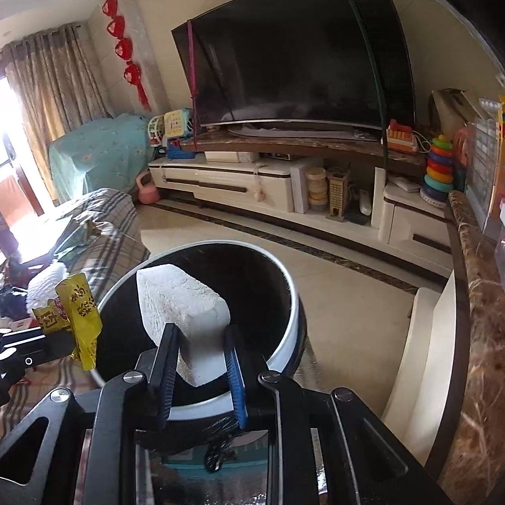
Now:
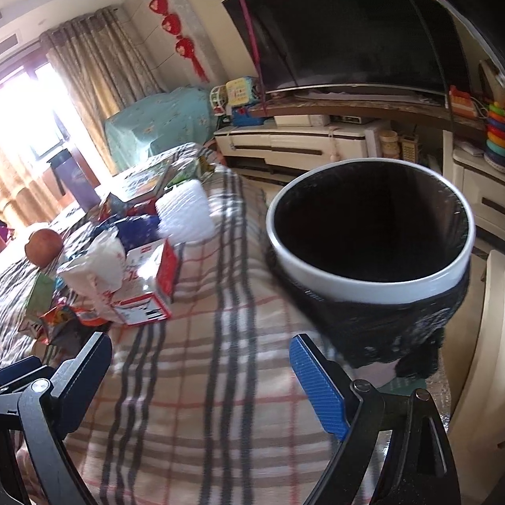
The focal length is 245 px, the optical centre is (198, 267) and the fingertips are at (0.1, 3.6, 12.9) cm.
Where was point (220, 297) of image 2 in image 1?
[59, 375]
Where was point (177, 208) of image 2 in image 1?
[37, 294]
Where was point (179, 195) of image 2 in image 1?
[42, 280]
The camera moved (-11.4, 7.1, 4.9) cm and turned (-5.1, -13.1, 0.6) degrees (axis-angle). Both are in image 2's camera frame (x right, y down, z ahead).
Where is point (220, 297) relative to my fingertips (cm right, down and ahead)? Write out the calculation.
Same point in image 1: (59, 375)
Lens distortion: too large to triangulate
Estimated depth ≈ 20.3 cm
Right of the camera = (x - centre x) * depth / focal length = (220 - 198) * 20.3 / 245 = 1.8 cm
Down from the camera = (y - centre y) * depth / focal length = (297 - 267) * 20.3 / 245 = 2.5 cm
From the fingertips = (right, down, depth) - fingertips = (1.8, 2.5, 20.3) - (0.1, 3.6, 12.9) = (1.7, -1.1, 7.4) cm
Between the fingers? no
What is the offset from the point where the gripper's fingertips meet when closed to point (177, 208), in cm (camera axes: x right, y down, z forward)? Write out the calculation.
Same point in image 1: (37, 294)
Lens distortion: too large to triangulate
Estimated depth ≈ 24.6 cm
Right of the camera ≈ -2.2 cm
Down from the camera ≈ -6.2 cm
From the fingertips = (right, down, depth) - fingertips = (-2.2, -6.2, 24.6) - (0.1, 3.6, 12.9) = (-2.3, -9.8, 11.7) cm
Between the fingers? no
